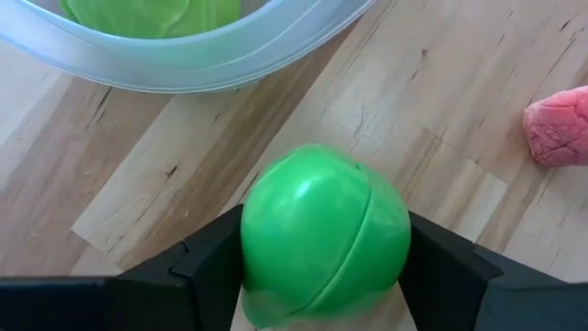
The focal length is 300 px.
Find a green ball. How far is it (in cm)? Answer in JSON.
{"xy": [325, 225], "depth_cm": 7.2}
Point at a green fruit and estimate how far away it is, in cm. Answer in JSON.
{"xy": [131, 18], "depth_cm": 7.3}
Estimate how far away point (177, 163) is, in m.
0.117
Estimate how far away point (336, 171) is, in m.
0.077
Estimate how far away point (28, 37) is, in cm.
7.6
